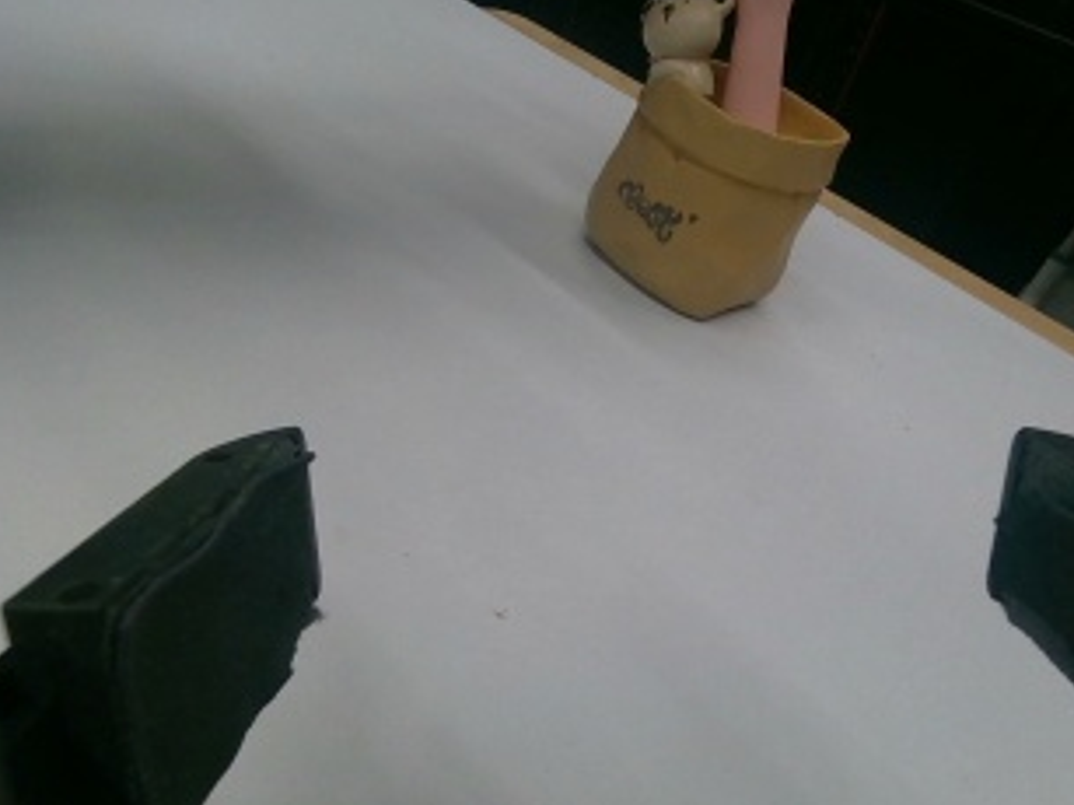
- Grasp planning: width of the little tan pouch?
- 75 millimetres
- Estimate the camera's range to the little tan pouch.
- 270 millimetres
